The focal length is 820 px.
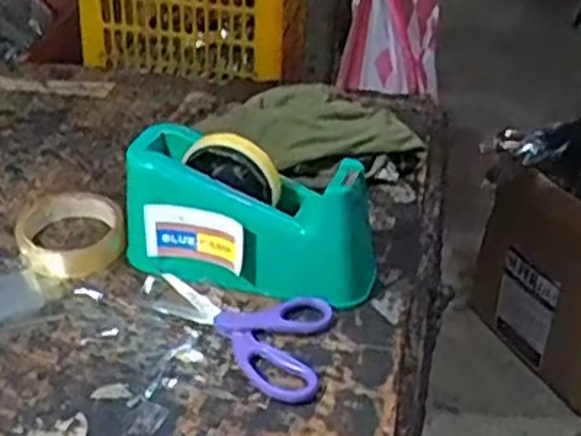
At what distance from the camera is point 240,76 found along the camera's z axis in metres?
1.014

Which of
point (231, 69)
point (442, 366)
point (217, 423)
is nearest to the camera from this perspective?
point (217, 423)

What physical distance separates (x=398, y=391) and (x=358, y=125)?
23.8 centimetres

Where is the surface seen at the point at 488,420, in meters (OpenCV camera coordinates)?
(0.352, 0.360, 1.471)

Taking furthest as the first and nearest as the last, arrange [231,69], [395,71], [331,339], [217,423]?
[231,69] → [395,71] → [331,339] → [217,423]

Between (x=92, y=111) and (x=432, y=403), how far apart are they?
0.877 metres

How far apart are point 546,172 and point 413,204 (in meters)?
0.810

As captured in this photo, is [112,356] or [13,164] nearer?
[112,356]

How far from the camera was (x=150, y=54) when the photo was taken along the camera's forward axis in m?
1.033

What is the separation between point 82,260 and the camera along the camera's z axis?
65.5cm

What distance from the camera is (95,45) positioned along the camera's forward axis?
3.398ft

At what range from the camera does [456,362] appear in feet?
4.940

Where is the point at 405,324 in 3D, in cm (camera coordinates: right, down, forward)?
(8.6, 8.0, 61.7)

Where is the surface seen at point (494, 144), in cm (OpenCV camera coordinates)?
(34.3, -12.4, 139.4)

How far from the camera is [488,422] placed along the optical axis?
146.8 cm

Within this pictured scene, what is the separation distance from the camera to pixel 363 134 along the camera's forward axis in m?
0.705

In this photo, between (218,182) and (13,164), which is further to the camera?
(13,164)

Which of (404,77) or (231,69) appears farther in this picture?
(231,69)

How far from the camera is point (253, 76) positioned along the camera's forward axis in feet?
3.265

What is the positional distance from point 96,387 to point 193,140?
196 millimetres

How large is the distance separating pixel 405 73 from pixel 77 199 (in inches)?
14.73

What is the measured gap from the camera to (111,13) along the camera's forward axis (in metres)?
1.011

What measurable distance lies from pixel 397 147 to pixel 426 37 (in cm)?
28.2
